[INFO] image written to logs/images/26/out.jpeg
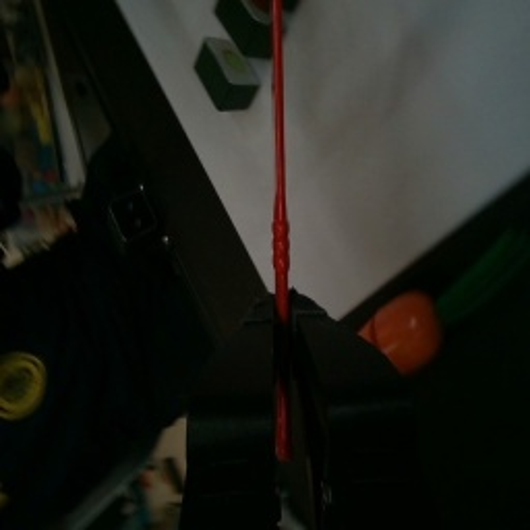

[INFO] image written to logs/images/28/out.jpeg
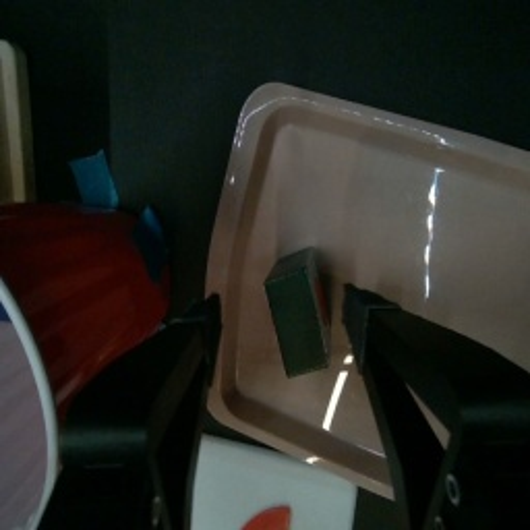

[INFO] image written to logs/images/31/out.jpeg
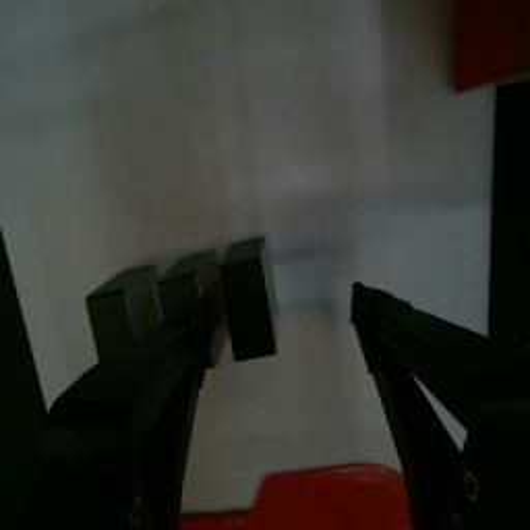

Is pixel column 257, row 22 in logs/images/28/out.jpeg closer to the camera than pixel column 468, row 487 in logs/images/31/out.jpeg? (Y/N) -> N
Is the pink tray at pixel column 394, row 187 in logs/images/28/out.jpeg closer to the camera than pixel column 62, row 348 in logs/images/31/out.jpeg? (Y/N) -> Y
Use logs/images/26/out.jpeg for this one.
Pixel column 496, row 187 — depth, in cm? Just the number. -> 17.2
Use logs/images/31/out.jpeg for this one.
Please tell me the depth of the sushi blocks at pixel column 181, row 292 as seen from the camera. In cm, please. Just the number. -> 15.7
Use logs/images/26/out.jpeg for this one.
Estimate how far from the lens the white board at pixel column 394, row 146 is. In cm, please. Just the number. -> 19.6
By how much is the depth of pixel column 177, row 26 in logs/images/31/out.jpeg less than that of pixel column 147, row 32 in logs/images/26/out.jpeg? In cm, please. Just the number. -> 13.0
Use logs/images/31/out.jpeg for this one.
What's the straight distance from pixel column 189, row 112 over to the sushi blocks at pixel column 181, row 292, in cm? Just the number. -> 7.6
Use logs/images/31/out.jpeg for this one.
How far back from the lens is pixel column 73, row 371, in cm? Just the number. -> 21.1
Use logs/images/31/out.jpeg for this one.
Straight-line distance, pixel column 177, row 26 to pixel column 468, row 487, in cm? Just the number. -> 19.1
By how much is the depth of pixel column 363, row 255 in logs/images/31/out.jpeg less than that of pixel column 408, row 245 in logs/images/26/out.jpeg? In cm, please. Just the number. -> 3.3
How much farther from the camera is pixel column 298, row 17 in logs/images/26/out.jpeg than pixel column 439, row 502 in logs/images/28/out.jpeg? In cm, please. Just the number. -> 12.4
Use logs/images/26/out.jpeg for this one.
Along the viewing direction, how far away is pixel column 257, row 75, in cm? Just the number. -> 24.5
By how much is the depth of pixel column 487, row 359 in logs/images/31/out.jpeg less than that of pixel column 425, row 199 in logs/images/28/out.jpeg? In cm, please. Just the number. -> 8.2
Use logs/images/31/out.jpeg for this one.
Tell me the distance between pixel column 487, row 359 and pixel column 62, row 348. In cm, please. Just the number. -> 22.9
